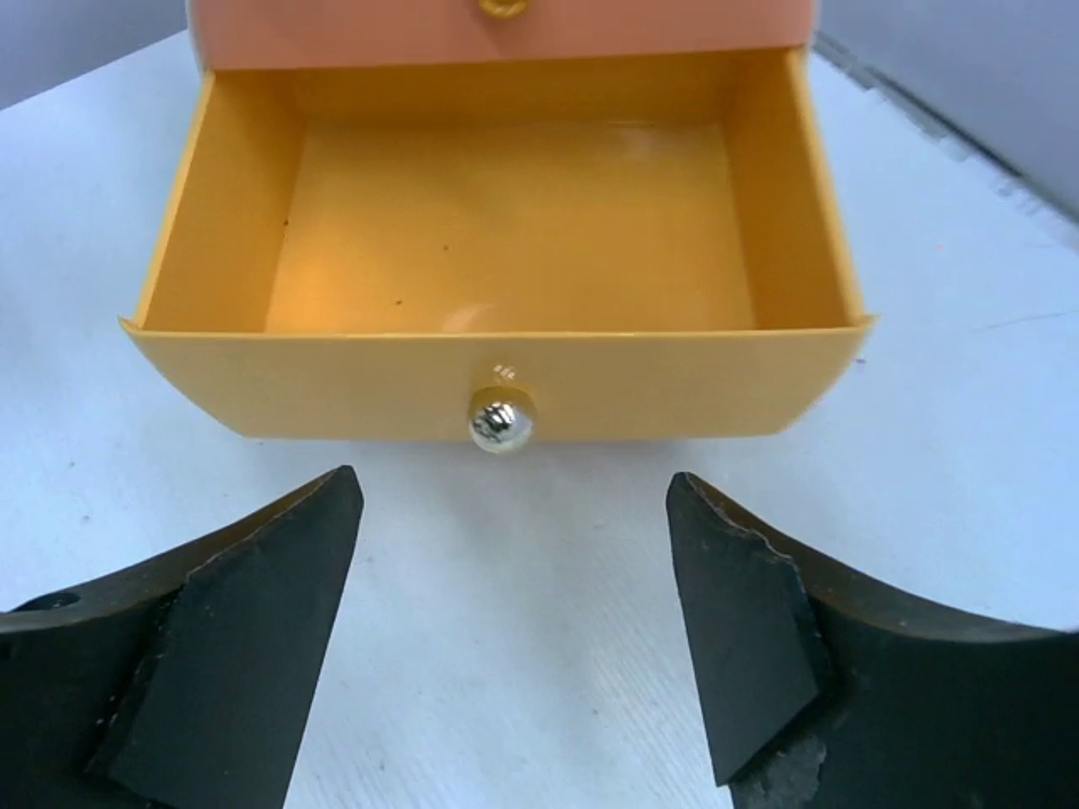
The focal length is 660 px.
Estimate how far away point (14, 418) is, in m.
0.37
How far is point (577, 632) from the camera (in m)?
0.32
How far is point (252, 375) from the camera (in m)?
0.20
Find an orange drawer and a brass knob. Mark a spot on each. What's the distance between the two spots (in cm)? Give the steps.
Orange drawer: pixel (241, 34), depth ≈ 22.1 cm
Brass knob: pixel (499, 413), depth ≈ 21.1 cm
Gap across the image ≈ 15.6 cm
Depth gap = 22.1 - 21.1 = 1.0 cm
Distance = sqrt(gap across the image^2 + depth gap^2) = sqrt(15.6^2 + 1.0^2) = 15.6 cm
